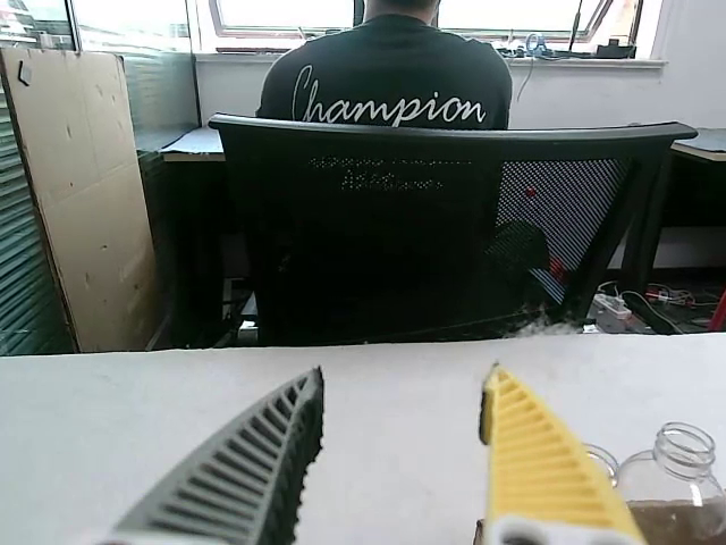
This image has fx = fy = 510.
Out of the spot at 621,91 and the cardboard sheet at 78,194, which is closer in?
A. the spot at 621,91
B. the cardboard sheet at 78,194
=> B
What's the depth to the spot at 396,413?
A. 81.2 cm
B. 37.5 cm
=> B
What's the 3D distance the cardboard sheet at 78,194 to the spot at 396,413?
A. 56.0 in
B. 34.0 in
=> B
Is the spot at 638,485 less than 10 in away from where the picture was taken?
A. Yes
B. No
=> A
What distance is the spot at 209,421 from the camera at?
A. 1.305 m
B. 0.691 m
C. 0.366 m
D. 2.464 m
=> C
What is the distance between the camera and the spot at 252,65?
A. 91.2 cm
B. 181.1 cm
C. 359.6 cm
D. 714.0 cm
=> B
